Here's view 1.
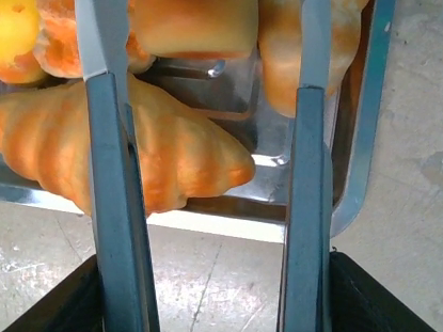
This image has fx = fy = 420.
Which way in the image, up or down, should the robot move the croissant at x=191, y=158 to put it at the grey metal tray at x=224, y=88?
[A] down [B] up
B
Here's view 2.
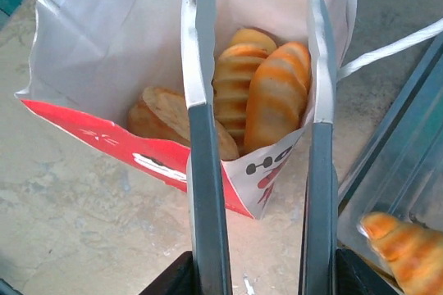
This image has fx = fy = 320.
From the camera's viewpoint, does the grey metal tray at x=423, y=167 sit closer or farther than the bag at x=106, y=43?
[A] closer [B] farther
B
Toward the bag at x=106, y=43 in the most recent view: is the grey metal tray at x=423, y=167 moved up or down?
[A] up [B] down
A
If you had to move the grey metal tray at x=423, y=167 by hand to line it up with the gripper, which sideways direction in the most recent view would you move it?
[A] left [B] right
A
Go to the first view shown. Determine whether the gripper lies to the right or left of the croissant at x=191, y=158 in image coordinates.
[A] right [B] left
A
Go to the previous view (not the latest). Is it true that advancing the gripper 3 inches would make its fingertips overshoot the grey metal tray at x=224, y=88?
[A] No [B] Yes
A
